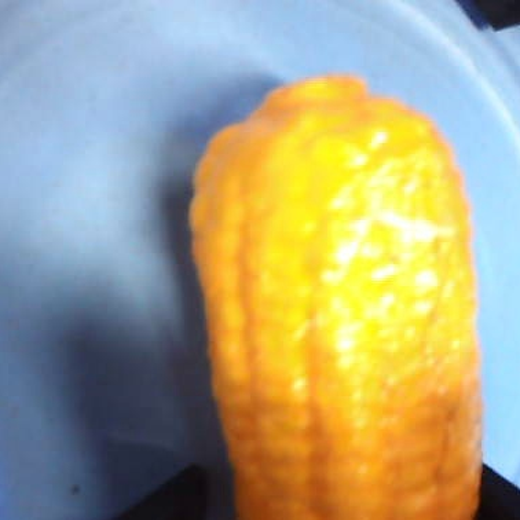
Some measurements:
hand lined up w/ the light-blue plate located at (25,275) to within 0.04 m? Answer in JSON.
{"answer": false}
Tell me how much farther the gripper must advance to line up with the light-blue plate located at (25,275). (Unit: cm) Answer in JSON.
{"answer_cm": 0.6}
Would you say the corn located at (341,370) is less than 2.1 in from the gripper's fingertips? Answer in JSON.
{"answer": true}
